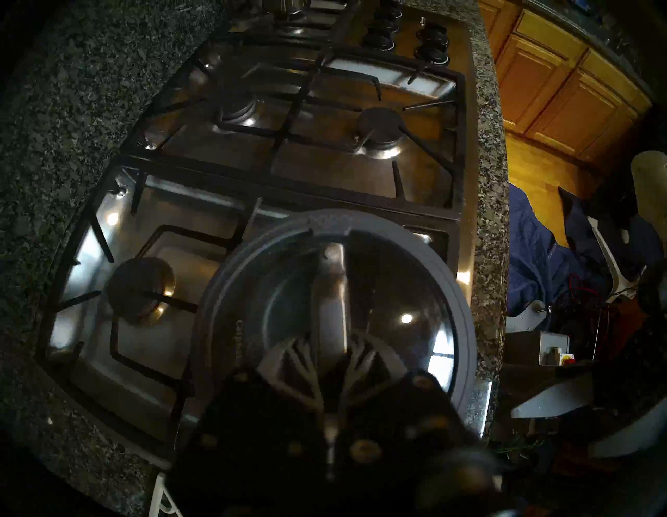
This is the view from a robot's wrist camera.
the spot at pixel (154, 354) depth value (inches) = 9.3
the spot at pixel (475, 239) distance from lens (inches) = 11.7
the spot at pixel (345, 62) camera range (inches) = 15.0
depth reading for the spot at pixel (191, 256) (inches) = 10.7
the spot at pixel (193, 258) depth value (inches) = 10.7
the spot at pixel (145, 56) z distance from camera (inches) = 13.4
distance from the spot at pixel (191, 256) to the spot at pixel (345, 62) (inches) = 15.1
